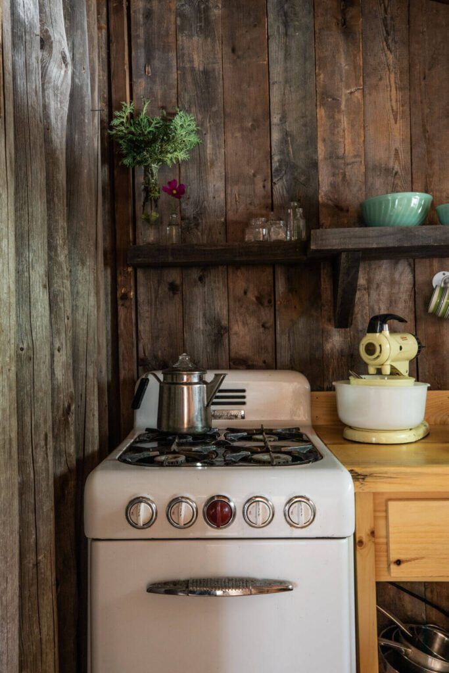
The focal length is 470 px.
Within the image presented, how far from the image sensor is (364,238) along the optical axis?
4.41 feet

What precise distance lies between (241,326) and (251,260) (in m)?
0.24

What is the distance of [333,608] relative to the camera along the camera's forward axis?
3.09 feet

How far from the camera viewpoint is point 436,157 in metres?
1.59

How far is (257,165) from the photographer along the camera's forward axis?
64.4 inches

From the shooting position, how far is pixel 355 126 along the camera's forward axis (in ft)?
5.29

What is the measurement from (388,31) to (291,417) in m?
1.36

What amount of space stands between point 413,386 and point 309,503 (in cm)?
51

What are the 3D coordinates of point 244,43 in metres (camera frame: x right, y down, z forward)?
(0.07, -1.03, 1.62)

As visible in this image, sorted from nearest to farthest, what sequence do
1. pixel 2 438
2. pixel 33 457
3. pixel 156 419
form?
pixel 2 438 < pixel 33 457 < pixel 156 419

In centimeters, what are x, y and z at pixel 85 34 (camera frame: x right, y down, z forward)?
(-43, -93, 143)

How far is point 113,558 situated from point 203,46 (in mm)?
1632

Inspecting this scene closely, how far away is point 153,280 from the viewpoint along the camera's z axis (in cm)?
165

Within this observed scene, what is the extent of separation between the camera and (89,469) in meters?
1.35

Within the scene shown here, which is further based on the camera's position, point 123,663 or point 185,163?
point 185,163

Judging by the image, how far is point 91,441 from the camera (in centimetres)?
138

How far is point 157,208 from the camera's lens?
1653 millimetres

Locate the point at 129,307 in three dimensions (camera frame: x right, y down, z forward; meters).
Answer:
(-0.34, -0.10, 1.64)

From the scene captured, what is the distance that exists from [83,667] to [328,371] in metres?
1.14

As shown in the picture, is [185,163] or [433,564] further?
[185,163]

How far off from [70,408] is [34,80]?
80cm

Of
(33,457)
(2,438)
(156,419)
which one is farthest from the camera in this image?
(156,419)
